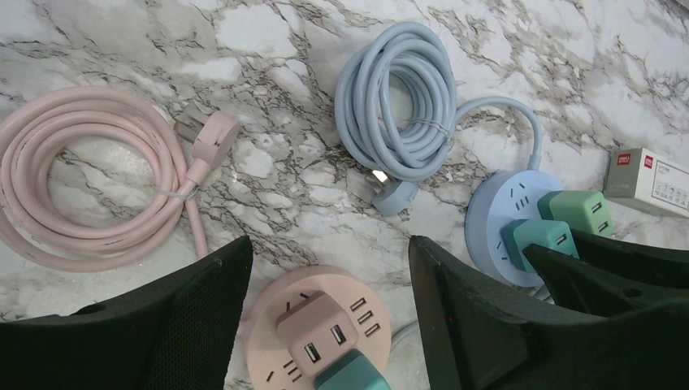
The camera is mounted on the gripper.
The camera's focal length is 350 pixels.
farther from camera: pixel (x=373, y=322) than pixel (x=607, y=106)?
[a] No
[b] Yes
a
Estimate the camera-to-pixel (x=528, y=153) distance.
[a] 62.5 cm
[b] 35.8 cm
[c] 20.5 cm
b
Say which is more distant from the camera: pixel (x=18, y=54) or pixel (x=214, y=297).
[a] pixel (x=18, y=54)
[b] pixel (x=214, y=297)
a
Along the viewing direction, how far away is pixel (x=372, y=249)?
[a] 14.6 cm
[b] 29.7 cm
b
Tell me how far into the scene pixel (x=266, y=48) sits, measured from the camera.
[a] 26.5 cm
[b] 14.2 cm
a
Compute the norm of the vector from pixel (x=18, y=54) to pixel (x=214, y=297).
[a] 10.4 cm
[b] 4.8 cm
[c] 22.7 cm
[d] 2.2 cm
c
